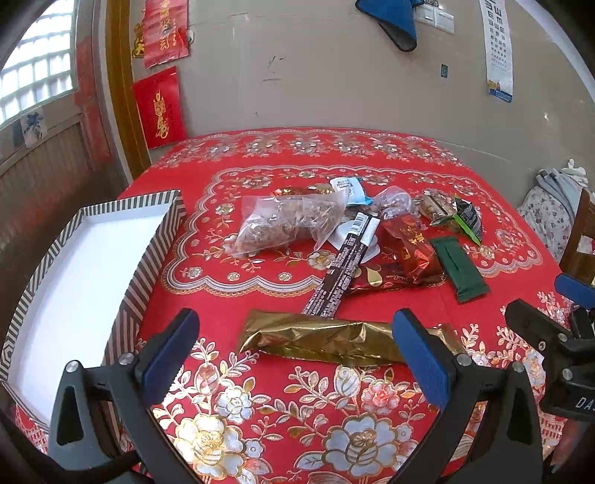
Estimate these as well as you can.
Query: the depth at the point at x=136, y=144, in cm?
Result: 57.3 centimeters.
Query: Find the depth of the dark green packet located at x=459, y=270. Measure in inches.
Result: 7.9 inches.
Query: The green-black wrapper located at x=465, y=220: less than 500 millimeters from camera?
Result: Yes.
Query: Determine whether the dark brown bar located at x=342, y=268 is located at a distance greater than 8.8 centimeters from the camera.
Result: Yes.
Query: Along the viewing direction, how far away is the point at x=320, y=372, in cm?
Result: 14.7 centimeters.
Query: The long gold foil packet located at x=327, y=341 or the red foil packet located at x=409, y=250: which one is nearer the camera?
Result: The long gold foil packet.
